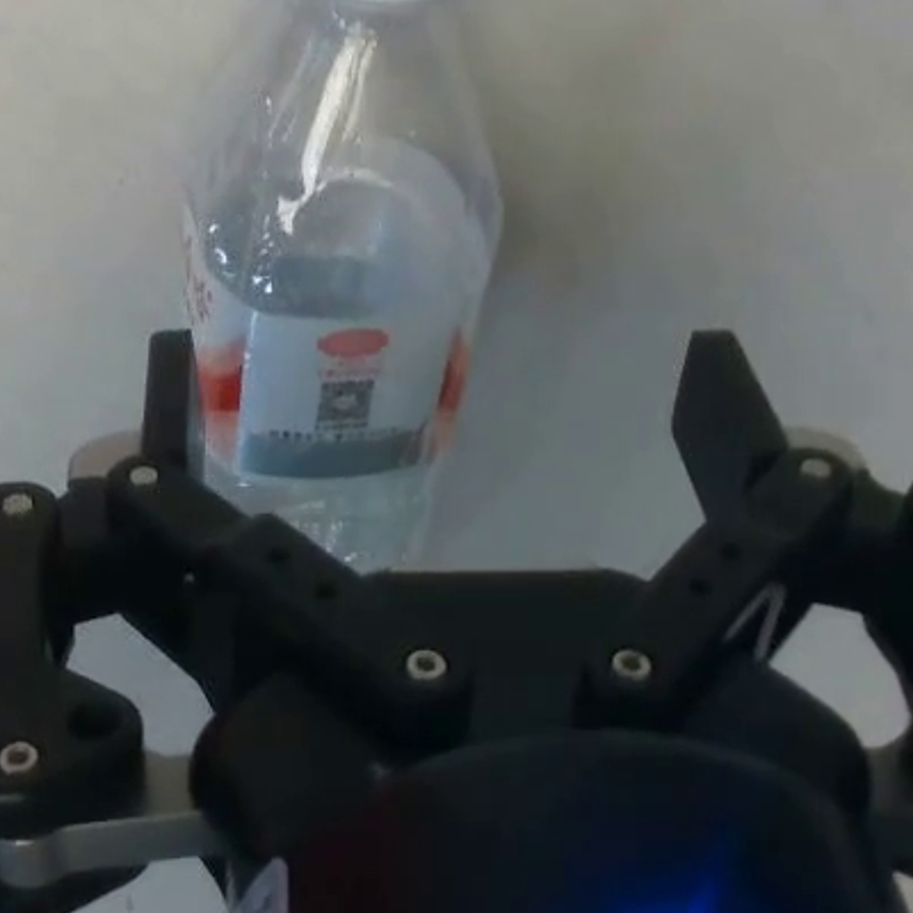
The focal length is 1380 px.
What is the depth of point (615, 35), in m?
0.29
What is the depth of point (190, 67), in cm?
29.6
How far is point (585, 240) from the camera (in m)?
0.33
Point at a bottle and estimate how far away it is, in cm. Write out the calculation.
Location: (345, 211)
Edge pixels: (188, 276), (487, 276)
Size in the image = 487 − 188 = 299 px
Real size ≈ 6.0 cm
Distance = focal length × real size / size in the image = 1380 × 6.0 / 299 = 27.7 cm
